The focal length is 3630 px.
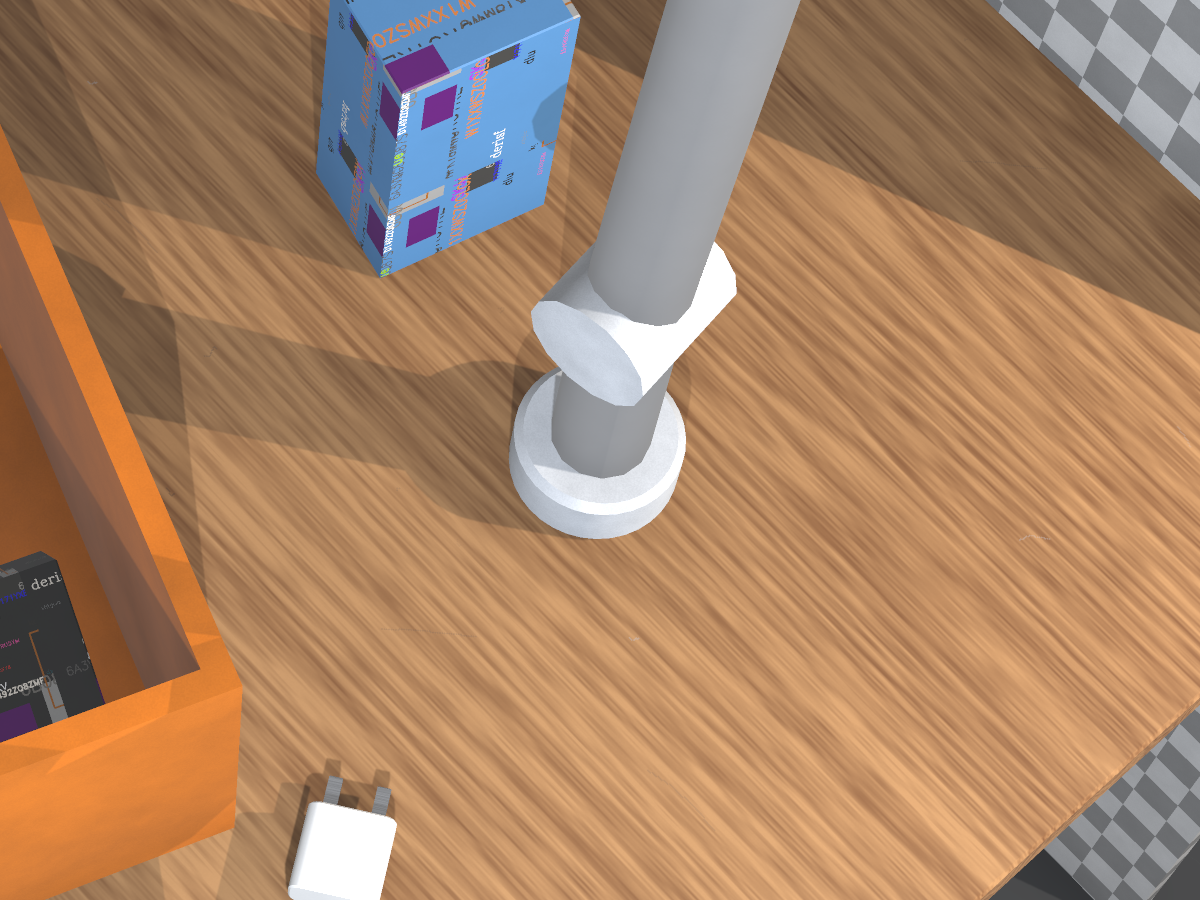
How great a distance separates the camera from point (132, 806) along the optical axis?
152.9cm

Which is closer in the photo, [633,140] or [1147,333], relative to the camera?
[633,140]

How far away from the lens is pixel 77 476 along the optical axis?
1605 mm

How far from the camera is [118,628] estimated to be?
5.388ft

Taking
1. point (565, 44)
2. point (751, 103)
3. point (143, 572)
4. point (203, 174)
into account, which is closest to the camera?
point (751, 103)

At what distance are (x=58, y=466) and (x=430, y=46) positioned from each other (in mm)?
259

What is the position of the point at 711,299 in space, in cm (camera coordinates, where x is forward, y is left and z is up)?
(154.9, -4.8, 6.4)

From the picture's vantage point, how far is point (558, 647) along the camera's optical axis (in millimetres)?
1665

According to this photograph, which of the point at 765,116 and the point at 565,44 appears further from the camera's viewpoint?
the point at 765,116

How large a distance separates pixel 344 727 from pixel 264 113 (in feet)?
1.055

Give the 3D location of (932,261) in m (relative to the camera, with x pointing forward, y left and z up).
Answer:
(1.775, -0.163, 0.092)

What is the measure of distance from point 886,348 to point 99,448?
42.3 centimetres

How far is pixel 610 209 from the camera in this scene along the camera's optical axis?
58.08 inches

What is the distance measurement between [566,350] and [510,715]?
18.9 cm

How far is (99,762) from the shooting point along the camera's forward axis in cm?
146.6

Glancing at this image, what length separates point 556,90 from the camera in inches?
65.43

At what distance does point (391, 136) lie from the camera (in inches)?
63.89
